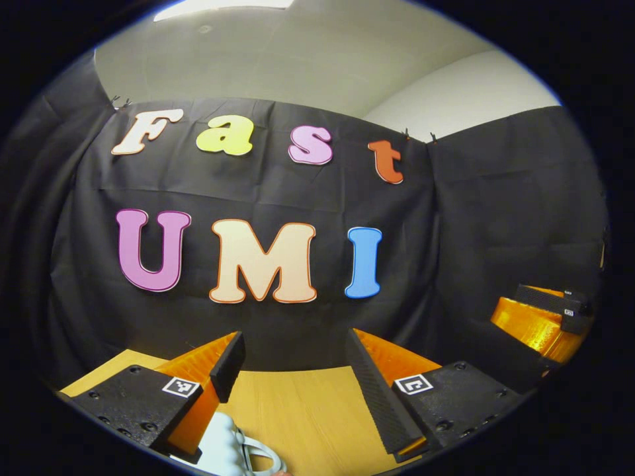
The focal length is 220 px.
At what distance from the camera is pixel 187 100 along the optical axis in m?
0.649

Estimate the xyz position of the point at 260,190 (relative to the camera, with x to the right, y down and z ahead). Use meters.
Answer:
(-0.182, -0.177, 0.659)

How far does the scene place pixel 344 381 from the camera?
0.541m

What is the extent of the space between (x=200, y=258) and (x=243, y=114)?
0.686m

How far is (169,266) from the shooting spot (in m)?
0.508

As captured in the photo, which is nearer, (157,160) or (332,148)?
(157,160)

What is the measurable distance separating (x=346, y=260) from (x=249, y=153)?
0.554 m

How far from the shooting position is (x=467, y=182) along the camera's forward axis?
0.830 metres

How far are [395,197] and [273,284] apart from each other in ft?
2.073

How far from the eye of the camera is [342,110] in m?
2.186

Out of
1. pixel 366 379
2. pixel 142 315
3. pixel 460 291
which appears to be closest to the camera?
pixel 366 379

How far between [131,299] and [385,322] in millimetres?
925

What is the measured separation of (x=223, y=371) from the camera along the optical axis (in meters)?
0.078

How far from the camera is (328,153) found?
786mm

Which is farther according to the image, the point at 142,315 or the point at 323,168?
the point at 323,168

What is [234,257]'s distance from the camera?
58.4 centimetres

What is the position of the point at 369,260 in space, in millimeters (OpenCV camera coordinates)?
(188, 92, 742)
